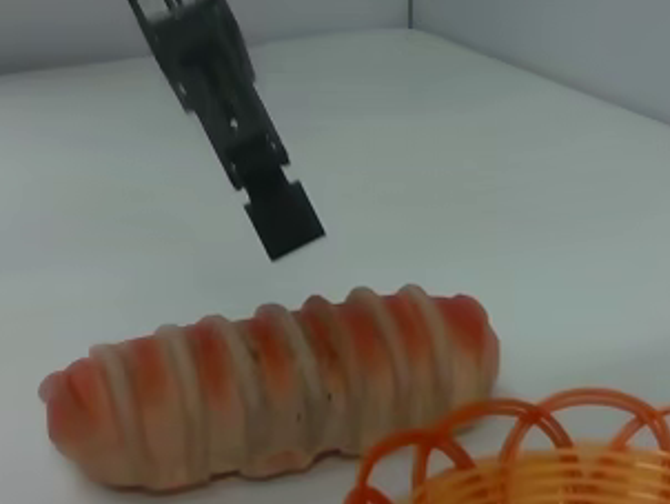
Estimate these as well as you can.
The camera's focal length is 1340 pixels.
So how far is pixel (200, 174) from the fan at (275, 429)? The camera can't see the fan from here.
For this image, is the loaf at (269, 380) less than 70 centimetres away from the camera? yes
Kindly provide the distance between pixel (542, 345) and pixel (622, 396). My estimate is 13.7 centimetres.
